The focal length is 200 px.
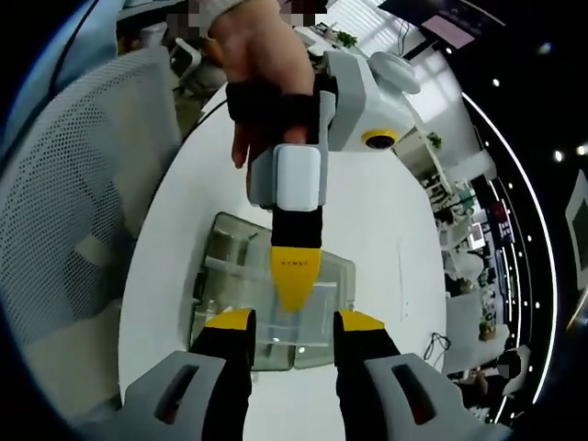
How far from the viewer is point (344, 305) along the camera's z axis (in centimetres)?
27.7

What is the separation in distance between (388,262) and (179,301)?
450 mm

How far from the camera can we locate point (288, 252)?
99 mm

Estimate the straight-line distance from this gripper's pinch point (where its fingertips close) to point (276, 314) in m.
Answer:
0.126

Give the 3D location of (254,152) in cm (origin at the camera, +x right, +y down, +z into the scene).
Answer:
(-2.9, -5.3, 13.5)

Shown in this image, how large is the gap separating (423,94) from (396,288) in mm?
5040

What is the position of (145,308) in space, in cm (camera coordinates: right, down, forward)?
(-16.1, 9.0, 14.9)

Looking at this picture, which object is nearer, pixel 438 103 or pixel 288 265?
pixel 288 265

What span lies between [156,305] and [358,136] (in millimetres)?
249

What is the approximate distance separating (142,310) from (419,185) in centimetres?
123.6

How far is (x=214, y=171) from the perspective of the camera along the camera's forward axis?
256 mm

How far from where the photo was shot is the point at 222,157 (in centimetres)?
27.0

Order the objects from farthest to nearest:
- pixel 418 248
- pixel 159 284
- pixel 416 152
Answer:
pixel 416 152 → pixel 418 248 → pixel 159 284

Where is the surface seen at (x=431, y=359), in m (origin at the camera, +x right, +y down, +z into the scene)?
(0.536, 0.530, 0.480)

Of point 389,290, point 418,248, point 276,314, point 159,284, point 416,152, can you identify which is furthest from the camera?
point 416,152

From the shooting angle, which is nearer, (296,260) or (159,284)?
(296,260)

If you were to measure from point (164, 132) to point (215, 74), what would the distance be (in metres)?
0.794

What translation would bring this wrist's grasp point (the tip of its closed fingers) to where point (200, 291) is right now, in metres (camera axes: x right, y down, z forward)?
(-0.092, 0.001, 0.033)

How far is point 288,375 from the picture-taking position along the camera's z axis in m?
0.211

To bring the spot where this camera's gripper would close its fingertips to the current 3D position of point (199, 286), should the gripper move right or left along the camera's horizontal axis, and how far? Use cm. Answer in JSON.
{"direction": "left", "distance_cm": 9.3}

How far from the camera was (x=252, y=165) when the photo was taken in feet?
0.363

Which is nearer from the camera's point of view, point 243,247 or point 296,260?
point 296,260

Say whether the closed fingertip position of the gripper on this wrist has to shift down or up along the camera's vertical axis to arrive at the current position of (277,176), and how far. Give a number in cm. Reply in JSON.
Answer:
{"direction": "up", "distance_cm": 8.4}

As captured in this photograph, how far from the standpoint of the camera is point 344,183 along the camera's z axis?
435 millimetres

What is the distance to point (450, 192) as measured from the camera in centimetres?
274.4

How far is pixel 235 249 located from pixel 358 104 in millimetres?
209

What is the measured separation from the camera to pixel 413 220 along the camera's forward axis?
67.0cm
